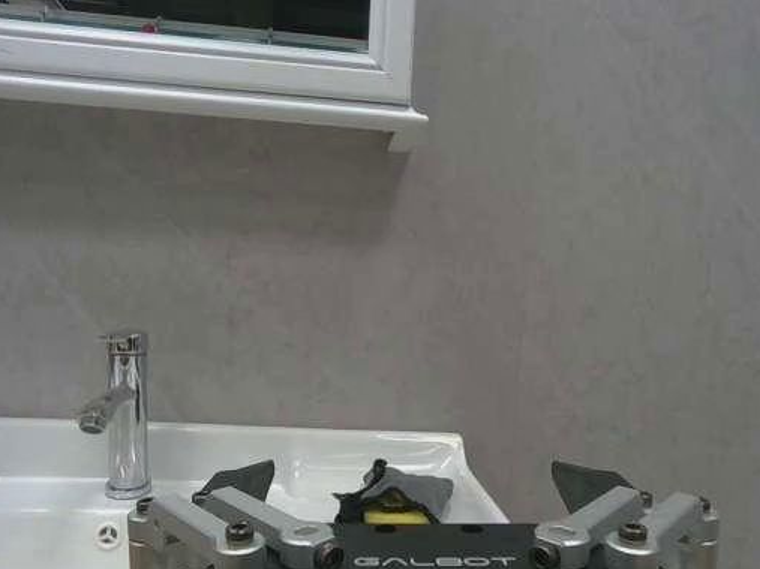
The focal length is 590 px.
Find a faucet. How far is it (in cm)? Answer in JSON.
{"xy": [125, 342], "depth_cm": 62.8}
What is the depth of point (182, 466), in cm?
71.5
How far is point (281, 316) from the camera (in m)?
0.739
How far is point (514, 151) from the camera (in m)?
0.752
